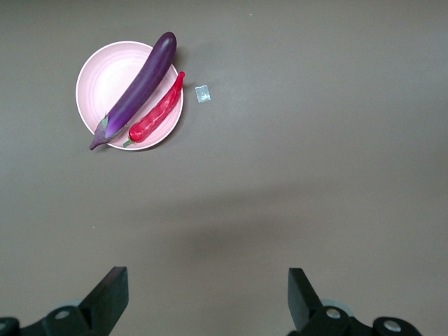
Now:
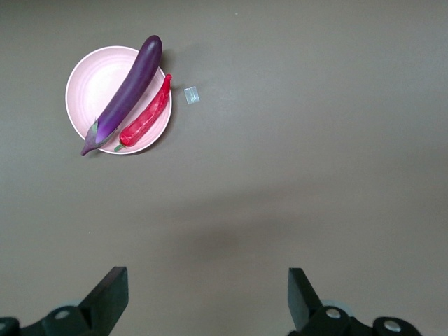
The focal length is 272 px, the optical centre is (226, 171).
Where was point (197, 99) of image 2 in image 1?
[207, 97]
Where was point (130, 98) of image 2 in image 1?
[142, 94]
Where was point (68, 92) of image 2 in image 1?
[78, 85]
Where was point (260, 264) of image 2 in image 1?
[263, 265]
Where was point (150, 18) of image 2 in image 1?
[164, 15]
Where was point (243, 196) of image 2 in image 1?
[249, 196]
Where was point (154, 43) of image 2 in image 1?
[169, 39]
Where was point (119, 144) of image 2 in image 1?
[128, 140]
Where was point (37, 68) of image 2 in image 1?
[48, 60]
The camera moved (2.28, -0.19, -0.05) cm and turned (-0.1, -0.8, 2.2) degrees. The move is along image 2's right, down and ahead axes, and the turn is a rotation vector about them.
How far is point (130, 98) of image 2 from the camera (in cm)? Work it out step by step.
Match in image 1: (142, 94)
Lens distortion: small
With the camera's turn undone = (142, 94) rotated by (0.1, 0.8, -2.2) degrees = (143, 97)
Parallax in x = 143 - 130 = 13 px
Pixels from centre = 143 - 226 = -83 px
Depth = (focal length * move right - pixels from centre * move ahead) / parallax = (272 * 2.28 - (-83) * (-0.05)) / 13 = (620.16 - 4.15) / 13 = 616.01 / 13 = 47.4 cm
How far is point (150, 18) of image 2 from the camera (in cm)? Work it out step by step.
Match in image 1: (164, 15)
Lens distortion: small
With the camera's turn undone = (164, 15) rotated by (0.1, 0.8, -2.2) degrees = (162, 17)
Parallax in x = 162 - 150 = 12 px
Pixels from centre = 162 - 226 = -64 px
Depth = (focal length * move right - pixels from centre * move ahead) / parallax = (272 * 2.28 - (-64) * (-0.05)) / 12 = (620.16 - 3.2) / 12 = 616.96 / 12 = 51.4 cm
